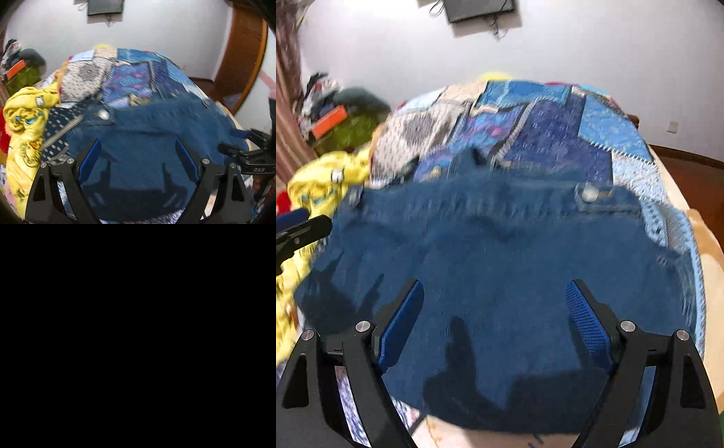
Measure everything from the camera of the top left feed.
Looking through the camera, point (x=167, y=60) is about 63 cm away.
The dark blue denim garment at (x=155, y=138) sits 21 cm from the camera.
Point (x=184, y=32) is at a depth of 112 cm.
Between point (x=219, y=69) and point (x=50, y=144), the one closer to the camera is point (x=50, y=144).
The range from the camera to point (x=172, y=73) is 57 cm.
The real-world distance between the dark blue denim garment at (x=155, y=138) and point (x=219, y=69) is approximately 231 cm.
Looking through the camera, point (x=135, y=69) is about 48 cm away.
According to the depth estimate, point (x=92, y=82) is 41 cm from the camera.
